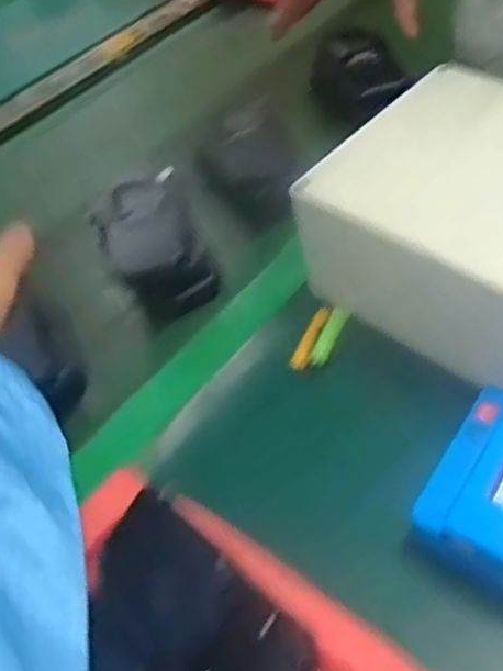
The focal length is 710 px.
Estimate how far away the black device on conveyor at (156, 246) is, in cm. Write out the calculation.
Opposite edges: (123, 181), (185, 315)
Real size ≈ 10.8 cm
Size in pixels = √((185 − 123)² + (315 − 181)²) = 148 px
Depth = focal length × real size / size in pixels = 710 × 10.8 / 148 = 51.8 cm
